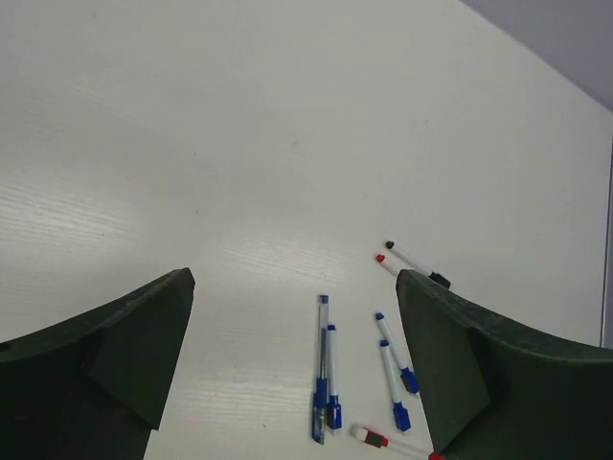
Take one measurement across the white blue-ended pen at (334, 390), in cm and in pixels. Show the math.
Physical span ~ 10.8 cm
Opposite edges: (334, 325), (334, 433)
Span in the image = 433 - 325 = 108 px
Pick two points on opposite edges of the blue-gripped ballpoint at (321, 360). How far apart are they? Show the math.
Physical span ~ 14.6 cm
Opposite edges: (317, 442), (326, 295)
Span in the image = sqrt((326 - 317)**2 + (442 - 295)**2) = 147 px
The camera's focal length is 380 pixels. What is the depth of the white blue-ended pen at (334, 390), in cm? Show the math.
Distance from the camera = focal length * physical span / span in the image = 380 * 10.8 / 108 = 38.0 cm
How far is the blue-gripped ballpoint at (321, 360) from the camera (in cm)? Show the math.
Distance from the camera = focal length * physical span / span in the image = 380 * 14.6 / 147 = 37.7 cm
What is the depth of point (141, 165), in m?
0.316
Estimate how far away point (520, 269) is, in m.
0.545
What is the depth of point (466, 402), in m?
0.087
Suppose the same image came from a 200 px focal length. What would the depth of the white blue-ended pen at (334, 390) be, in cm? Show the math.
Distance from the camera = focal length * physical span / span in the image = 200 * 10.8 / 108 = 20.0 cm
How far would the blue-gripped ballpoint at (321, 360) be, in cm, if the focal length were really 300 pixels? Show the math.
Distance from the camera = focal length * physical span / span in the image = 300 * 14.6 / 147 = 29.8 cm
